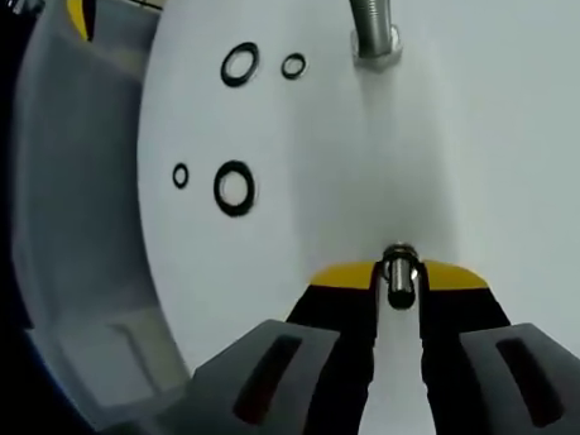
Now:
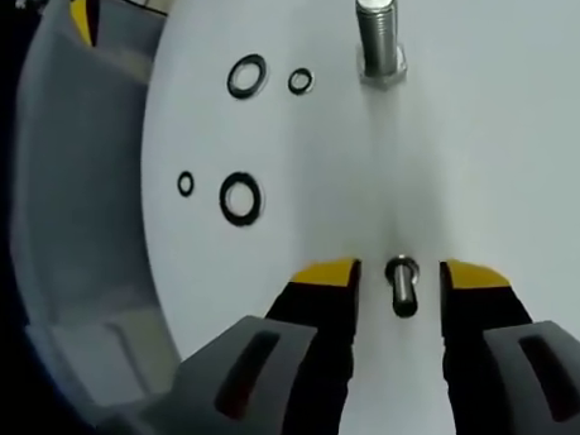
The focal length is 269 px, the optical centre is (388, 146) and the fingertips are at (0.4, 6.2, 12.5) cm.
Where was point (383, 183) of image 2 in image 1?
[378, 170]
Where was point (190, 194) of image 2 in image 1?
[184, 186]
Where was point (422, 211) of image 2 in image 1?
[420, 199]
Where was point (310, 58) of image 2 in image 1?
[304, 44]
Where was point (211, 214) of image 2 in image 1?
[206, 205]
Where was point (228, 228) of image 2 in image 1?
[222, 219]
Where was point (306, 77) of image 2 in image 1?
[300, 62]
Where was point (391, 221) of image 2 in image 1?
[387, 210]
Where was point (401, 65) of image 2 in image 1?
[396, 46]
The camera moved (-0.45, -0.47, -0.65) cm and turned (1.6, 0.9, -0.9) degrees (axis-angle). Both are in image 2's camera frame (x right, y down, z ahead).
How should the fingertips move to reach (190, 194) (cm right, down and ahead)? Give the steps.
In image 1: (184, 186)
Lens distortion: too large to triangulate
Estimated depth ~ 15.4 cm
Right of the camera ~ -14.4 cm
Down from the camera ~ 3.5 cm
From the fingertips = (right, down, depth) - fingertips = (-14.4, 3.5, 15.4) - (0.4, 6.2, 12.5) = (-14.8, -2.7, 2.9) cm
Between the fingers? no
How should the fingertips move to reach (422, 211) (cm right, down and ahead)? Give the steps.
In image 1: (420, 199)
Lens distortion: small
Without the rotation = (420, 199) rotated by (-1.6, -0.9, 0.9) degrees = (415, 207)
Disparity in x = 415 - 422 = -7 px, too small to triangulate
Estimated depth ~ 15.0 cm
Right of the camera = (x - centre x) * depth / focal length = (422 - 388) * 15.0 / 269 = 1.9 cm
Down from the camera = (y - centre y) * depth / focal length = (211 - 146) * 15.0 / 269 = 3.6 cm
From the fingertips = (right, down, depth) - fingertips = (1.9, 3.6, 15.0) - (0.4, 6.2, 12.5) = (1.5, -2.6, 2.5) cm
Between the fingers? no
